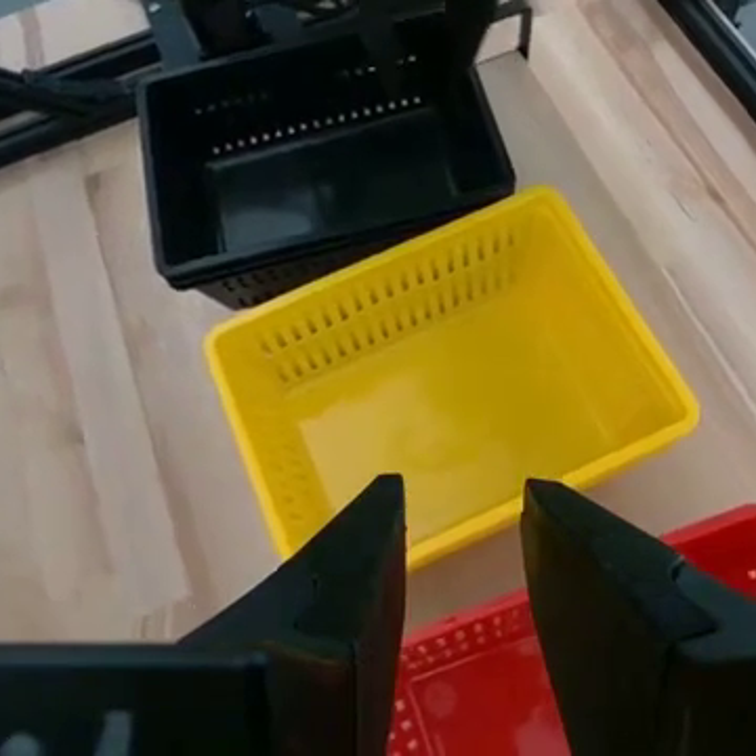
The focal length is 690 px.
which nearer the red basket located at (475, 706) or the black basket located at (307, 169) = the red basket
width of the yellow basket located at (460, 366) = 15.1cm
